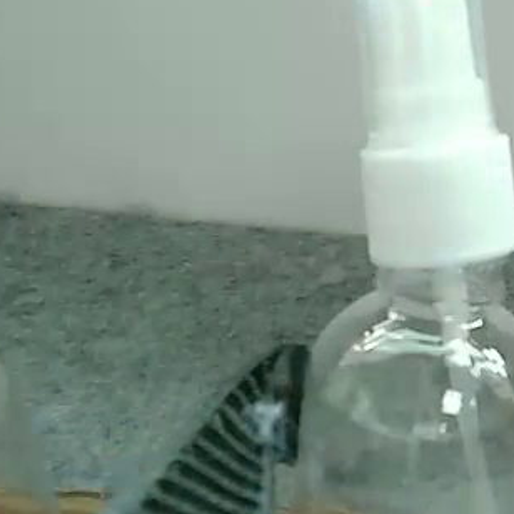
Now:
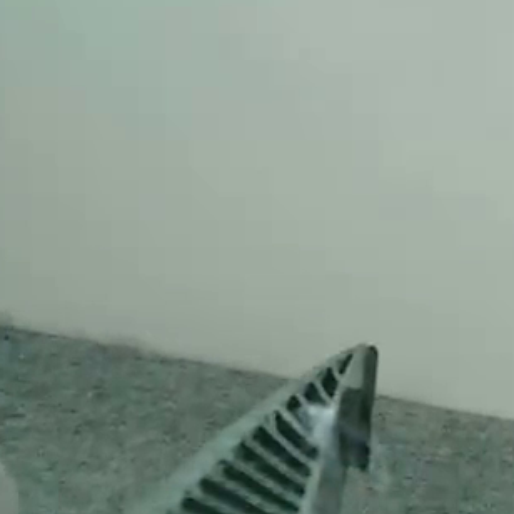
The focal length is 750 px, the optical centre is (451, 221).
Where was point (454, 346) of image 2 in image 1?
hidden
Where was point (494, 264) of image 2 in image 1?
out of view
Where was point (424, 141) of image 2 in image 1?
out of view
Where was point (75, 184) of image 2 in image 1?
[50, 41]
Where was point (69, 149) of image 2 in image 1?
[35, 1]
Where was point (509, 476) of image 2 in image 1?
out of view
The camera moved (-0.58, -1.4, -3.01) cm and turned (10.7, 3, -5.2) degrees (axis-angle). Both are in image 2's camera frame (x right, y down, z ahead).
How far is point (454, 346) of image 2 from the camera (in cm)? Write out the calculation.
Same point in image 1: hidden, so can't triangulate
Estimated depth ≈ 32.9 cm
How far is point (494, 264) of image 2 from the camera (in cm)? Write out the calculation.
Same point in image 1: out of view, so can't triangulate
Estimated depth ≈ 31.4 cm
